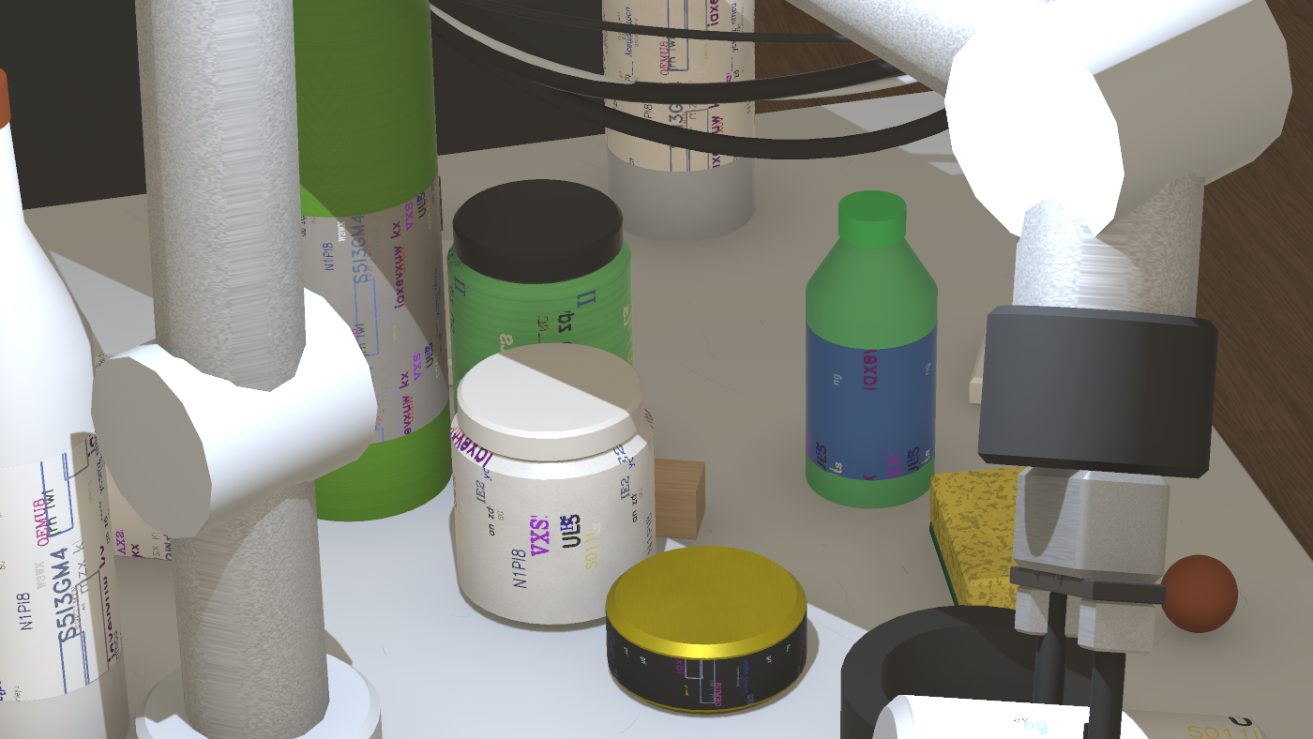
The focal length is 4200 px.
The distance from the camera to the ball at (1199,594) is 1.8m.
